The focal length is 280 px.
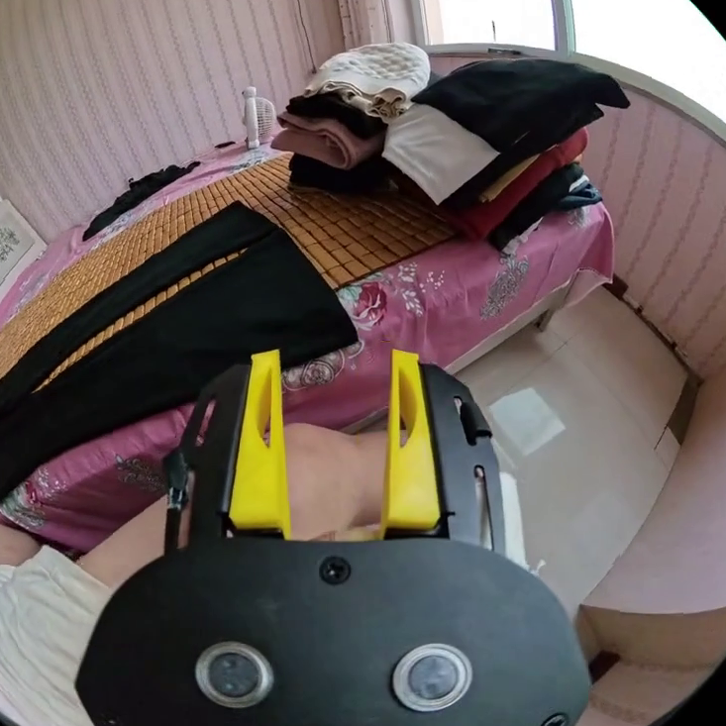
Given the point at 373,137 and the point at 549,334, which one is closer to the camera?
the point at 373,137

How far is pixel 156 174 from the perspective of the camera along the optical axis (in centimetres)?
101.4

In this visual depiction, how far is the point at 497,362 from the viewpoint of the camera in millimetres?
943

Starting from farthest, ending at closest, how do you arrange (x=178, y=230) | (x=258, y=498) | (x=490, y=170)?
(x=178, y=230)
(x=490, y=170)
(x=258, y=498)

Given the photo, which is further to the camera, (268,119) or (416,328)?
(268,119)

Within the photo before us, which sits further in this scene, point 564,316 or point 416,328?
point 564,316

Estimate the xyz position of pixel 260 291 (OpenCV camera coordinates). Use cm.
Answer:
(-14.9, -10.4, 38.1)

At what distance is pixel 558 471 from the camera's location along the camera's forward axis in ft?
2.308

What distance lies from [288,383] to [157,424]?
192 mm

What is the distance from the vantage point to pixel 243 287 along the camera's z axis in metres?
0.390

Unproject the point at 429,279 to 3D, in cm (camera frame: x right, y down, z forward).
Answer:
(9.9, -12.2, 39.6)

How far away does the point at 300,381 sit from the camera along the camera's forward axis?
360 mm

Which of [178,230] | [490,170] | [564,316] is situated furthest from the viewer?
[564,316]

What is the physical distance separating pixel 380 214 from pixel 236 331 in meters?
0.348

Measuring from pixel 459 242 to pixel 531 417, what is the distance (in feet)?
2.199

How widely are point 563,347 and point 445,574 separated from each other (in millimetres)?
1197

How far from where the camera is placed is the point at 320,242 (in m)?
0.448

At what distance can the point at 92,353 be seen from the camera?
34.6 centimetres

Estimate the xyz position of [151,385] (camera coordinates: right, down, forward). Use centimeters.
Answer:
(-29.1, 3.4, 31.4)

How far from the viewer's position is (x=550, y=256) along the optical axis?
19.57 inches

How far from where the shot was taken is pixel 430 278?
0.397m

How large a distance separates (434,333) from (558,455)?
26.33 inches

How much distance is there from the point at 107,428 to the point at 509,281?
2.323ft
